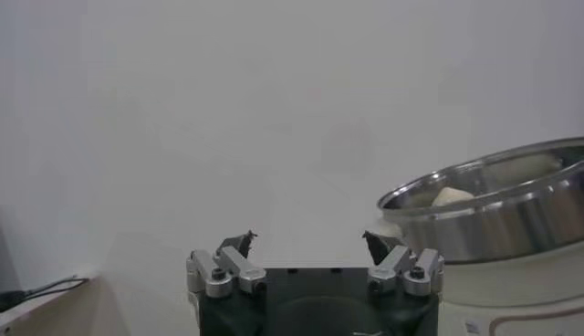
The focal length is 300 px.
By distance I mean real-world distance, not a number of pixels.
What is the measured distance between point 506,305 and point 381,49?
0.481 m

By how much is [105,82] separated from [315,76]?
0.428m

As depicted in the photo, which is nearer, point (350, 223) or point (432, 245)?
point (432, 245)

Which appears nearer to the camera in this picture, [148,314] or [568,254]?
[568,254]

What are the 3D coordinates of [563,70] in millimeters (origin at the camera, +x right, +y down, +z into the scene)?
(550, -200, 606)

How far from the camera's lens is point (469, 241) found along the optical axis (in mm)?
320

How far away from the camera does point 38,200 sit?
2.038ft

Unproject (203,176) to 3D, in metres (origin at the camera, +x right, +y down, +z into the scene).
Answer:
(-0.185, 0.015, 0.619)

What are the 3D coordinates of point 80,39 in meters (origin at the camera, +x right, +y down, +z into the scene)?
(-0.431, -0.262, 0.601)

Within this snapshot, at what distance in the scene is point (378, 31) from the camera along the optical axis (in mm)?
599

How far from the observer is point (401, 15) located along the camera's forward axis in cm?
59.5

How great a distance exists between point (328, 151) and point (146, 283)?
47.3 cm

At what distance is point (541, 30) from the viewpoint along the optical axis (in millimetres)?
593

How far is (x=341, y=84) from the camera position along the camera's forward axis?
607 mm

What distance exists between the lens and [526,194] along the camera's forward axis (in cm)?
29.6

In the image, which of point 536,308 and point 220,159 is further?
point 220,159

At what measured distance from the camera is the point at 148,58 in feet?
1.983

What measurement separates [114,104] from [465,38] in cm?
72.4

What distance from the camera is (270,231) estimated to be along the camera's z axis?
62.7 centimetres

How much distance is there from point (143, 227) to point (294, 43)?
489 mm

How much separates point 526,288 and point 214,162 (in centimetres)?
52.6
